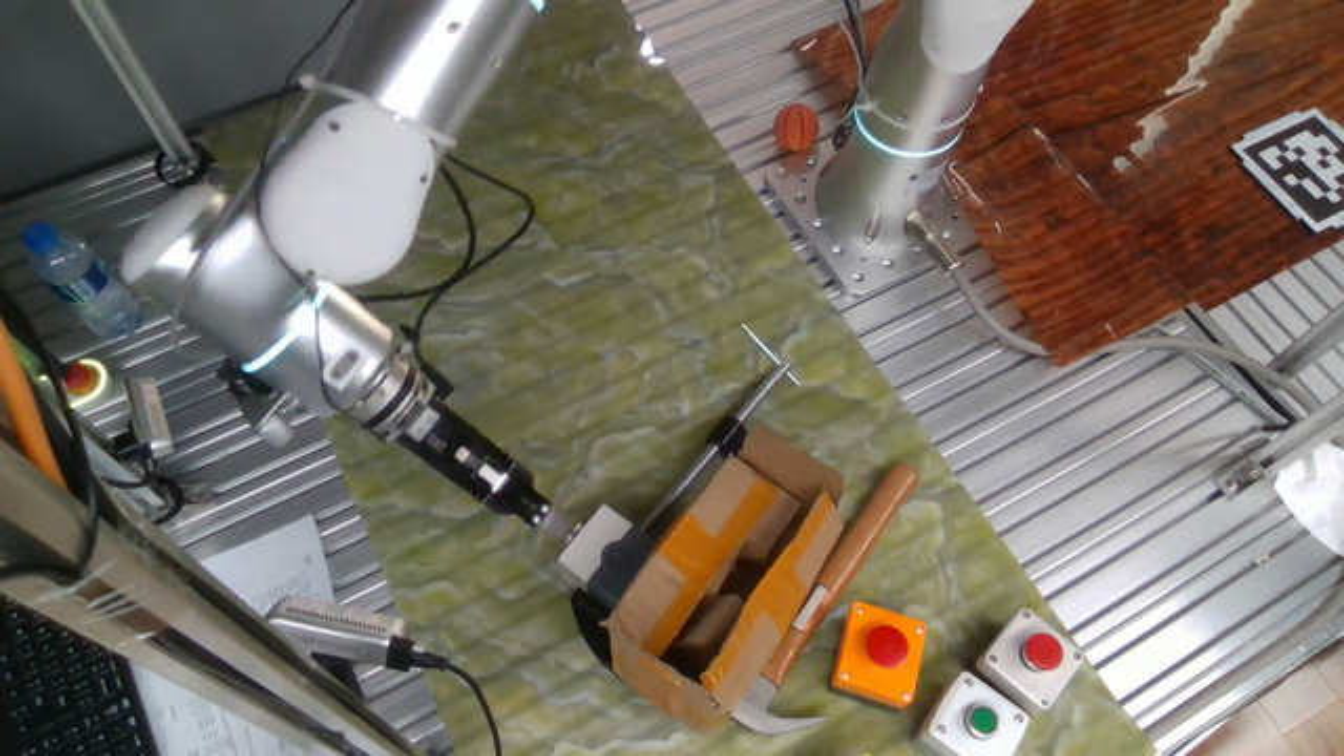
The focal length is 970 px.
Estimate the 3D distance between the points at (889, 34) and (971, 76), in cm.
9.4
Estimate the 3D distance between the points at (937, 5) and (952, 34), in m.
0.041
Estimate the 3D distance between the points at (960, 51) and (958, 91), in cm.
6.1
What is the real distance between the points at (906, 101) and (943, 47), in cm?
8.7
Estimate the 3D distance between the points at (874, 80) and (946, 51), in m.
0.106
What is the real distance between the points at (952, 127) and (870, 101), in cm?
9.3
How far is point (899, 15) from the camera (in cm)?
96.1
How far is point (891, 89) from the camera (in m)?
1.015
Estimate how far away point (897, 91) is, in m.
1.010
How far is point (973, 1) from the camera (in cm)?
88.0
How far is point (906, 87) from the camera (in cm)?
100.0
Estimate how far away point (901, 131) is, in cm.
104.9
